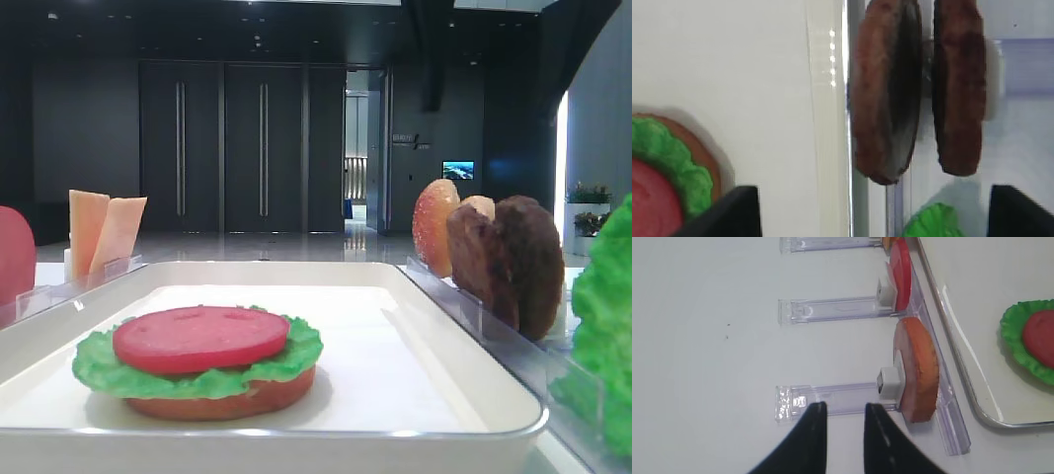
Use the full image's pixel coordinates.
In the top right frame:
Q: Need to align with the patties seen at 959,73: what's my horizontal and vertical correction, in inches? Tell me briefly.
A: Shift 1.3 inches right and 0.9 inches up.
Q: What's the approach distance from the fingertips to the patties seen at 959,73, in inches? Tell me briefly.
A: Roughly 2.3 inches ahead of the tips.
